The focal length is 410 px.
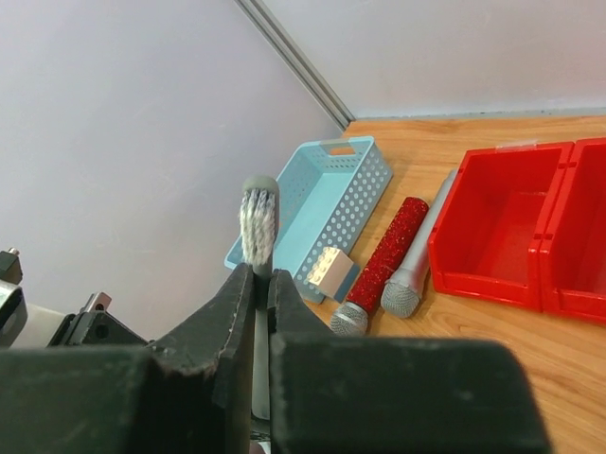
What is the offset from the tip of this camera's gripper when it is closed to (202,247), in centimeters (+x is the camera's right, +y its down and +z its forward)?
(-19.7, 2.5, 69.2)

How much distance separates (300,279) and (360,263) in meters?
0.099

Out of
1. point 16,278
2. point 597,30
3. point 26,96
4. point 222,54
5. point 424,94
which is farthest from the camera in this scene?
point 222,54

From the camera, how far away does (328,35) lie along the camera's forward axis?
0.757m

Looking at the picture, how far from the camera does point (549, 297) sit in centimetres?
40.1

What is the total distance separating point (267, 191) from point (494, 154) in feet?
1.530

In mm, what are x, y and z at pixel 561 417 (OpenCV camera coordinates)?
(233, 172, 377)

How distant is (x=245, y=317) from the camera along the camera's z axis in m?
0.094

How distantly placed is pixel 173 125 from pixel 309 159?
278 millimetres

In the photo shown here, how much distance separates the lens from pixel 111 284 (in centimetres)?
75.3

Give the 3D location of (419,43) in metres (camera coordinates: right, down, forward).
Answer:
(0.183, -0.289, 0.646)

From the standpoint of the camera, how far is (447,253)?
49.9cm

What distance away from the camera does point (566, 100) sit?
1.898 ft

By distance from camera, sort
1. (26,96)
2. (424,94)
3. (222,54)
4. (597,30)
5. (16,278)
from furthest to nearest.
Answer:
(222,54) > (424,94) > (26,96) > (597,30) > (16,278)

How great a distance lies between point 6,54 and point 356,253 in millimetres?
634

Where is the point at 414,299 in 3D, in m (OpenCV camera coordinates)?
(0.138, 0.090, 0.514)

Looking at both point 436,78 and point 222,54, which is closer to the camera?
point 436,78

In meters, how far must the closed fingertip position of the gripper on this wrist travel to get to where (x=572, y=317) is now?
0.397

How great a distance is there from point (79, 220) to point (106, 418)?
0.776 m

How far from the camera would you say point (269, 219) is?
112mm

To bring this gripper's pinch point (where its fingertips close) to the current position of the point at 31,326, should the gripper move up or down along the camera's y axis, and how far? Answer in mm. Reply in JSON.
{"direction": "down", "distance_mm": 42}

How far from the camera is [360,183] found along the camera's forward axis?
667 mm

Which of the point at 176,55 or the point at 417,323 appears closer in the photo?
the point at 417,323

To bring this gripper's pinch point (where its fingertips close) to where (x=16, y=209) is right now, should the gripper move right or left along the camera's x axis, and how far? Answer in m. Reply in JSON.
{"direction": "left", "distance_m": 0.463}

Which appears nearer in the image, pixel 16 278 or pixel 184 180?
pixel 16 278

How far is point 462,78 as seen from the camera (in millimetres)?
655

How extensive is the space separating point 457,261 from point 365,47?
42.9 cm
